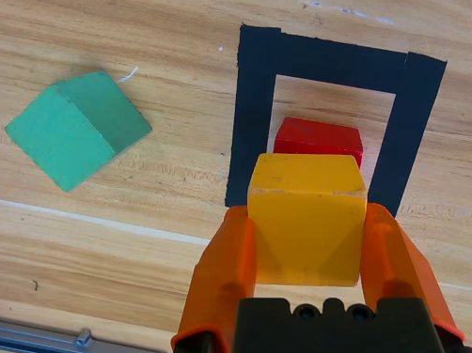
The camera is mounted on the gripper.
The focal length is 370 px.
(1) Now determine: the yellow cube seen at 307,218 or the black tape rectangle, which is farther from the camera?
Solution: black tape rectangle
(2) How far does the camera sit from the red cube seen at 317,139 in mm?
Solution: 172
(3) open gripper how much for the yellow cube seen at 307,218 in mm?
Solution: 40
